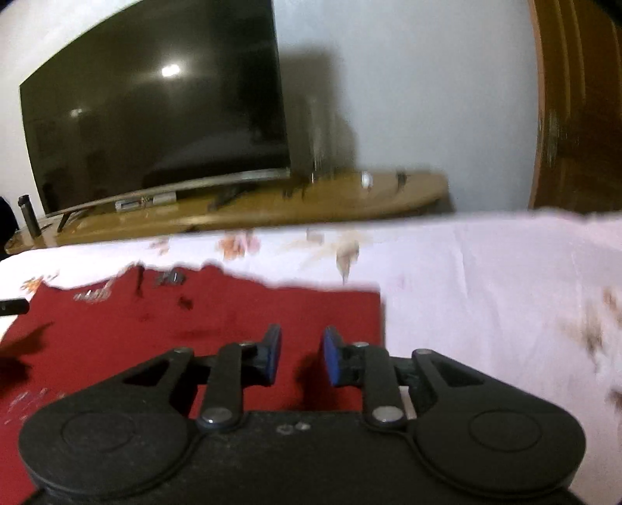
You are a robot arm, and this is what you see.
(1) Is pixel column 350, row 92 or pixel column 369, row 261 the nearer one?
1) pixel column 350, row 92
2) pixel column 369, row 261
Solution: 2) pixel column 369, row 261
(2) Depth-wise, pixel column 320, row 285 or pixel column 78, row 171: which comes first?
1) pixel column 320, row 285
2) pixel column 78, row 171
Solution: 1) pixel column 320, row 285
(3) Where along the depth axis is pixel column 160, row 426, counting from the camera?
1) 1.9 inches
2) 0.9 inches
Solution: 1) 1.9 inches
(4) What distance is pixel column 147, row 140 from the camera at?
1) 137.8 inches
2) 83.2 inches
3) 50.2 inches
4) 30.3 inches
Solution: 4) 30.3 inches
